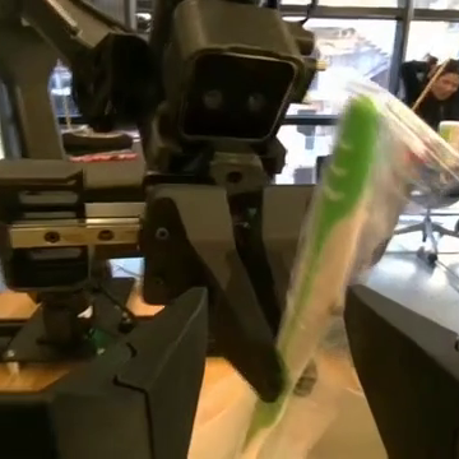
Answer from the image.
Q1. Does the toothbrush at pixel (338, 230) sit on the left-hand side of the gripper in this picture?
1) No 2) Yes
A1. 1

